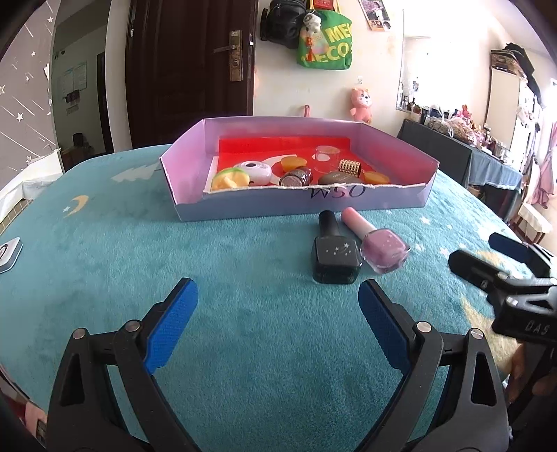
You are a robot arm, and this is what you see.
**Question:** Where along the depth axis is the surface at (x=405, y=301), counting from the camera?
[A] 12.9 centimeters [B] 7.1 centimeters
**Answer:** [A] 12.9 centimeters

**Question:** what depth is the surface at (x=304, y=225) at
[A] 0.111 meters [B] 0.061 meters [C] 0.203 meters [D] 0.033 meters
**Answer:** [C] 0.203 meters

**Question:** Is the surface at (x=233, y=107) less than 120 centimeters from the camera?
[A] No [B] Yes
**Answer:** [B] Yes

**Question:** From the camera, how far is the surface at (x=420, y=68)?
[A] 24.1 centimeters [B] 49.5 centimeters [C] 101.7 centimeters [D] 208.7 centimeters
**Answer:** [C] 101.7 centimeters

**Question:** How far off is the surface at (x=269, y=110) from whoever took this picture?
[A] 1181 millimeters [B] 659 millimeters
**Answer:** [A] 1181 millimeters

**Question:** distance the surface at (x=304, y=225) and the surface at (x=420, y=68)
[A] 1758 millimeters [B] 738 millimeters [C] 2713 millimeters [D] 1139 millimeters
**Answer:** [A] 1758 millimeters

